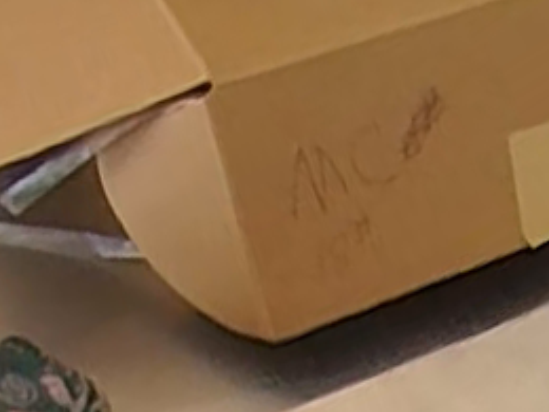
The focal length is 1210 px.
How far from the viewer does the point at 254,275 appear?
0.38 m

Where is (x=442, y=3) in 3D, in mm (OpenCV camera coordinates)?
(52, -62, 371)

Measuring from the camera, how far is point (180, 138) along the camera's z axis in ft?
1.19

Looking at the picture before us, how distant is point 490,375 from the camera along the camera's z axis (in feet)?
1.30

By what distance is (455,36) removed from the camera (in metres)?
0.37

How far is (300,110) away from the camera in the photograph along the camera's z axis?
358 mm

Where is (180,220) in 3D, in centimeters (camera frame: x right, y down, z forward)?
(-2.9, 0.5, 37.8)

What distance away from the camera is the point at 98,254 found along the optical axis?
0.42 m

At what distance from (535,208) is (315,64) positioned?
9.2cm

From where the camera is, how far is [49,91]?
0.37m

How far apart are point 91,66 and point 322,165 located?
0.07m

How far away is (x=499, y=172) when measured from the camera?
0.39 meters

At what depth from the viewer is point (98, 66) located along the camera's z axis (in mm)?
368

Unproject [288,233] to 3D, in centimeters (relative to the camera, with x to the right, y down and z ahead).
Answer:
(0.4, 0.8, 37.0)

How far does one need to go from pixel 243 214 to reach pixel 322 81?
0.05m
